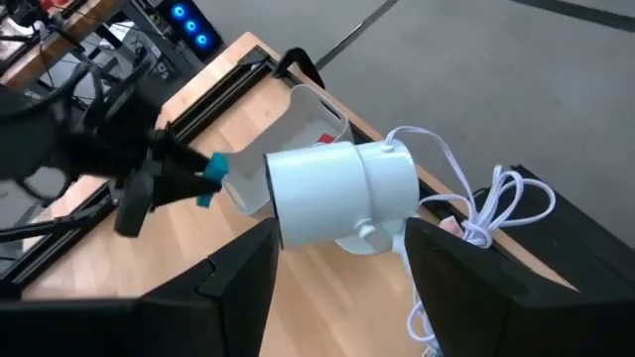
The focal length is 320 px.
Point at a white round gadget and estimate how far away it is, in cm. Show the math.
Position in the image: (342, 183)
Edges: (274, 207), (418, 191)
Span in the image = √((418 - 274)² + (207 - 191)²) = 145 px
Real span ≈ 15.0 cm
Depth = focal length × real span / span in the image = 320 × 15.0 / 145 = 33.1 cm
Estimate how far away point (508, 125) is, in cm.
131.5
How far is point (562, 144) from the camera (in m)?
1.200
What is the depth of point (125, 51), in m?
2.696
